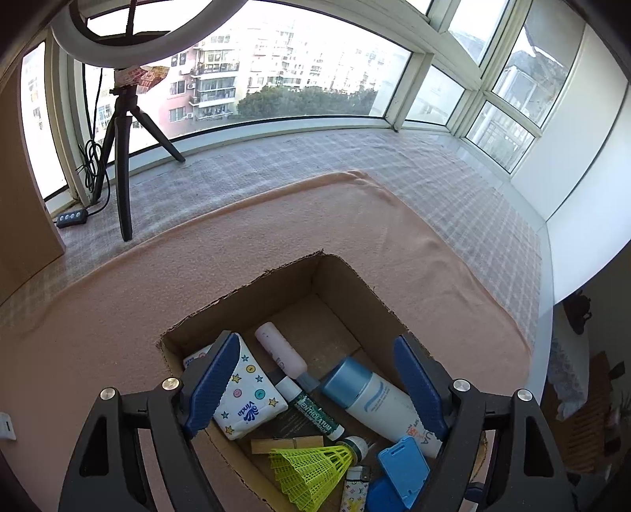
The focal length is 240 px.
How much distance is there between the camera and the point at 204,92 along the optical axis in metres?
0.330

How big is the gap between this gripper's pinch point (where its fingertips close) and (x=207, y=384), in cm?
7.0

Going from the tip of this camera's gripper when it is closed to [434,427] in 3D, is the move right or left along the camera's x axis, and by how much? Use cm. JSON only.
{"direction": "right", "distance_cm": 3.9}

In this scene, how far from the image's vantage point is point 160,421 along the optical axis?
5.0 cm

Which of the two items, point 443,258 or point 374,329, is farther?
point 443,258

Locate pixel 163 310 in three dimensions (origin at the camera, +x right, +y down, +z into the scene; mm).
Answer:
(-157, 43, 211)

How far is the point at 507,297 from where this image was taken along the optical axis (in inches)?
14.62

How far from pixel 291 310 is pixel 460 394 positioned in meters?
0.198

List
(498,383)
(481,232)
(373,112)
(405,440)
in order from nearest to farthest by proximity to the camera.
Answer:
(405,440) → (498,383) → (481,232) → (373,112)

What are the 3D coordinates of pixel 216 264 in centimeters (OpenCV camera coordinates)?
(-11.4, -0.5, 25.9)

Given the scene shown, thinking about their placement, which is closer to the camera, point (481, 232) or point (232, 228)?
point (232, 228)

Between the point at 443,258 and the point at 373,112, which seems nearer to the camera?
the point at 443,258

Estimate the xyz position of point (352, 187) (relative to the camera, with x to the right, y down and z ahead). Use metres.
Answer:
(0.063, -0.145, 0.413)

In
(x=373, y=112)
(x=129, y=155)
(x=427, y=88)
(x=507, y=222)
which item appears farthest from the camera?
(x=427, y=88)

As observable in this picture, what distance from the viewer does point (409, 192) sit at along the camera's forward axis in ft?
1.553

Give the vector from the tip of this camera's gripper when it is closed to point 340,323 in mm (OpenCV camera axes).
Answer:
(25, 23, 119)

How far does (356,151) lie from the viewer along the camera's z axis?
527 mm

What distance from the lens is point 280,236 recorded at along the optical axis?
306mm

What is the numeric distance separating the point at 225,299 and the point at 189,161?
0.329 m

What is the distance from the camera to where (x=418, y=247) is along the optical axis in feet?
1.185

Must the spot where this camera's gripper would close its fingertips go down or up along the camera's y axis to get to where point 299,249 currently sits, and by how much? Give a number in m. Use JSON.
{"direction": "up", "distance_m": 0.059}

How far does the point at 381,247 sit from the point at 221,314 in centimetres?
24.3

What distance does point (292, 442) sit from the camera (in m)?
0.159

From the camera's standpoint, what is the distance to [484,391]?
24.2 centimetres

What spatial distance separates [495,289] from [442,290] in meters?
0.162

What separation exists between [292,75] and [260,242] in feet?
1.383

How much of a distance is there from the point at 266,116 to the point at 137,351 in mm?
521
